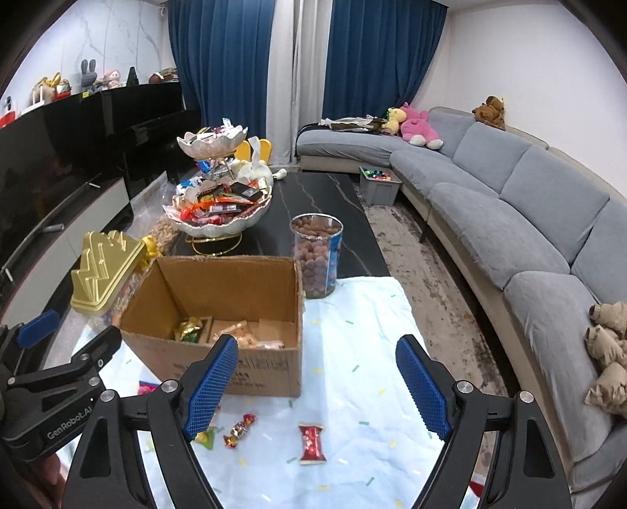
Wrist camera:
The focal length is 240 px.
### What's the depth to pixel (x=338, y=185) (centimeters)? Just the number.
95.1

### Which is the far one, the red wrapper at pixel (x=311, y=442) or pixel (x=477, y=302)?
pixel (x=477, y=302)

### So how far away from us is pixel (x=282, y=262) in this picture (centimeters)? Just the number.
34.0

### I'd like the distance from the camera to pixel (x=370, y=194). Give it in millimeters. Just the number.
1661

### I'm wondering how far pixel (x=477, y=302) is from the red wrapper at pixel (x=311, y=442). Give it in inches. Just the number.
43.9

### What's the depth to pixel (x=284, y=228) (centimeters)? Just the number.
68.2

